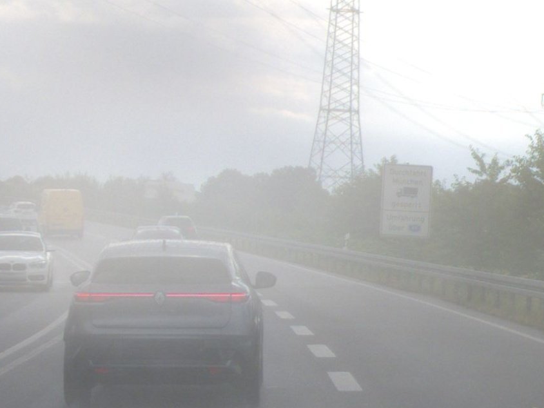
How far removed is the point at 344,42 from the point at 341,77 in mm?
1120

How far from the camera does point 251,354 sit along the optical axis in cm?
1855

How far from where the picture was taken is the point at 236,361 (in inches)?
729

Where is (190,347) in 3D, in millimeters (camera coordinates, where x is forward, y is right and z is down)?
(18466, -680, 1188)

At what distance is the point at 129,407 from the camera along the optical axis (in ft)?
60.6

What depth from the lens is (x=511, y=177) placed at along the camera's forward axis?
78.6m

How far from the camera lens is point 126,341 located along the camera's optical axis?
60.6 feet

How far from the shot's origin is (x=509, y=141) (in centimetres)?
7004

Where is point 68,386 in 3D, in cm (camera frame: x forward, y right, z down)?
(1842, -169, 151)

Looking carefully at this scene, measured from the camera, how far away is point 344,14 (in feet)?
231

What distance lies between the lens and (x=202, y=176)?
1855 cm

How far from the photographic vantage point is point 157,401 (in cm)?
1851

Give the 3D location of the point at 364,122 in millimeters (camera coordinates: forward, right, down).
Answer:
(70064, 2932, -2576)
